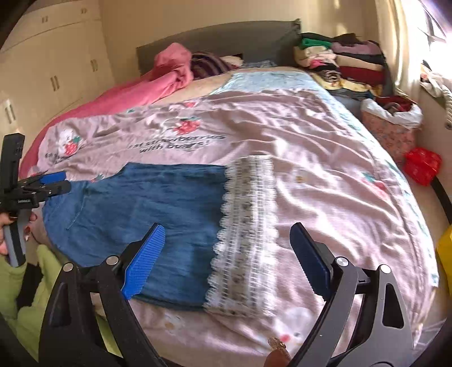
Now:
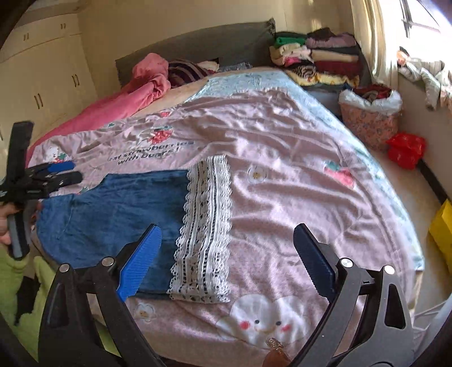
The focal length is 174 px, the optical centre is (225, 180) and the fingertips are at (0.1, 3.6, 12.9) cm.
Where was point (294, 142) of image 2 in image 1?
[333, 149]
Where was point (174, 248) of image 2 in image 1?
[211, 255]
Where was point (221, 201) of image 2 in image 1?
[267, 205]
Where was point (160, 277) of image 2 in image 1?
[193, 287]
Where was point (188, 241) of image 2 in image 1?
[228, 248]
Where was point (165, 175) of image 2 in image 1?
[198, 170]
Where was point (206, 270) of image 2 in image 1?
[254, 283]
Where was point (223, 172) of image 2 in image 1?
[268, 174]
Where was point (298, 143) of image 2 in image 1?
[337, 150]
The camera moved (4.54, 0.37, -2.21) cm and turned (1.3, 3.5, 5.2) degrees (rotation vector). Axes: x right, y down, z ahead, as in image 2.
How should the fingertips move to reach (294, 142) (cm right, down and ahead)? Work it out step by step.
Same point in image 1: (333, 149)
Lens distortion: too large to triangulate
Depth by eye ≈ 31.2 cm
Right of the camera ≈ 13.3 cm
Down from the camera ≈ -7.2 cm
From the fingertips = (right, down, depth) − fingertips = (13.3, -7.2, 31.2) − (0.1, 3.6, 12.9) = (13.2, -10.8, 18.3) cm
Between the fingers? no
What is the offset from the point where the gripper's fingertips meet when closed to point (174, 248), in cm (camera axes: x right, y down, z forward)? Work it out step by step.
Same point in image 1: (211, 255)
Lens distortion: too large to triangulate
Depth by eye ≈ 19.9 cm
Right of the camera ≈ -6.4 cm
Down from the camera ≈ 8.6 cm
From the fingertips = (right, down, depth) − fingertips = (-6.4, 8.6, 19.9) − (0.1, 3.6, 12.9) = (-6.5, 5.0, 7.0) cm
Between the fingers? no
